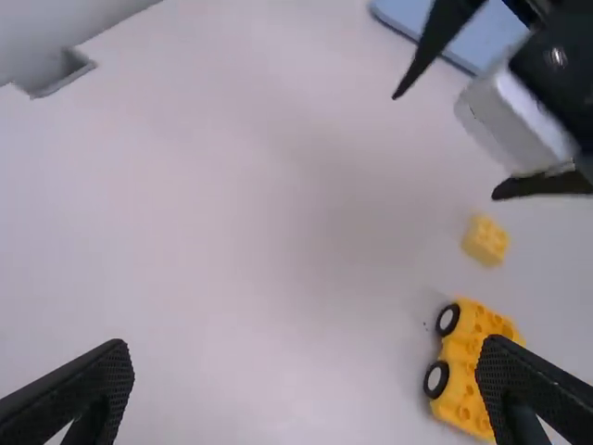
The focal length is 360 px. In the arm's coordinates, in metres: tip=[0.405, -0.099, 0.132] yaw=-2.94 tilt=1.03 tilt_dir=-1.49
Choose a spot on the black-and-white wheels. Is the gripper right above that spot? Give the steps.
Black-and-white wheels: pixel (436, 377)
Going straight down, the gripper lands at: (256, 412)
Gap right in the picture ≈ 0.127 m
Gap up in the picture ≈ 0.023 m
Picture right, in the arm's axes = (cos(yaw), sin(yaw)) = (cos(-2.94), sin(-2.94)) = (-0.980, -0.200)
Picture up, in the arm's axes = (-sin(yaw), cos(yaw)) = (0.200, -0.980)
Move = gap right × picture right + gap up × picture up = 0.127 × (-0.980, -0.200) + 0.023 × (0.200, -0.980) = (-0.120, -0.048) m
Target = tip + move = (0.405, -0.099) + (-0.120, -0.048) = (0.285, -0.147) m
Distance to move = √((-0.120)² + (-0.048)²) = 0.129 m
Lined up (within 0.02 m)? 0.129 ≥ 0.02, so no
